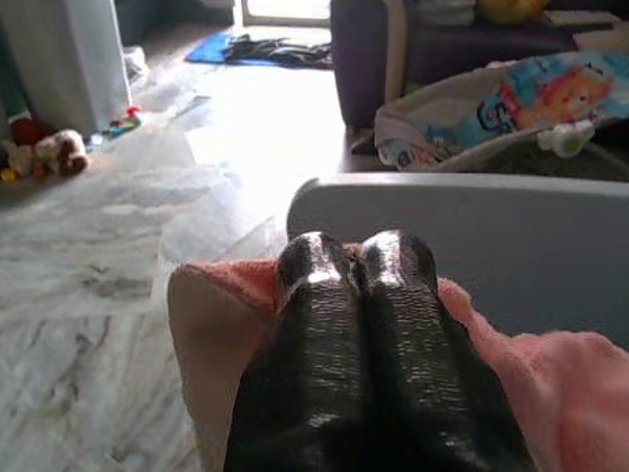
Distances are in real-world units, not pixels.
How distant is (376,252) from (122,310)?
4.098 ft

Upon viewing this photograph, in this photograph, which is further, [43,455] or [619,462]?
[43,455]

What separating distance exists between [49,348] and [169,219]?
481 millimetres

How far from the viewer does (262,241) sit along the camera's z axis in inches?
55.81

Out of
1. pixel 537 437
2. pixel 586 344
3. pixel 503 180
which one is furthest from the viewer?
pixel 503 180

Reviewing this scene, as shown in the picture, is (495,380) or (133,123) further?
(133,123)

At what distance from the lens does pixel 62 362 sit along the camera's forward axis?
112.4cm

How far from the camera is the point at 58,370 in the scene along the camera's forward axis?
1110 mm

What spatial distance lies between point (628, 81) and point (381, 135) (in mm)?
633

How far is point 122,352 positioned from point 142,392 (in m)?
0.120

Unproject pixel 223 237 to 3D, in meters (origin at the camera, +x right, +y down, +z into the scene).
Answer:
(-0.246, 0.007, 1.435)

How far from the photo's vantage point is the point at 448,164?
123.4 centimetres

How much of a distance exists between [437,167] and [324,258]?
1193 millimetres

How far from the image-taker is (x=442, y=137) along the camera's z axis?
1507 millimetres

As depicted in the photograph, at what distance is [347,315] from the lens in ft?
0.228

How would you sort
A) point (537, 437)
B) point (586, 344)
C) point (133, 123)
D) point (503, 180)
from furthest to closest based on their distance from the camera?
point (133, 123) > point (503, 180) > point (586, 344) > point (537, 437)

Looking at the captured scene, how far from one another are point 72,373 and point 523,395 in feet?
3.859

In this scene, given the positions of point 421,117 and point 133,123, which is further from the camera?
point 133,123

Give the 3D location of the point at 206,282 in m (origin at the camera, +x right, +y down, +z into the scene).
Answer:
(-0.022, 0.009, 0.106)

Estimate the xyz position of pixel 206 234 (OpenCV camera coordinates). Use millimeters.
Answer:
(-294, -4, 1446)

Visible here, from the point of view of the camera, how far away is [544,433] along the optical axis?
0.303 ft

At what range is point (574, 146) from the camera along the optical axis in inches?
47.83

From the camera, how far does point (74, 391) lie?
107.0cm
